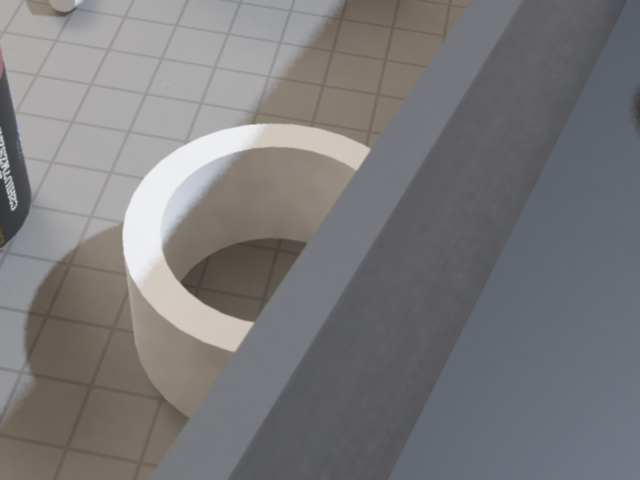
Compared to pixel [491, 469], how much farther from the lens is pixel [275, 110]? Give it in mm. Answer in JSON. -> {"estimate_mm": 109}
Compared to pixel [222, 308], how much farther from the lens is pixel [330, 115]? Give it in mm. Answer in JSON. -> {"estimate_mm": 70}
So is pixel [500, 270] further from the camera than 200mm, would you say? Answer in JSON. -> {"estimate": true}
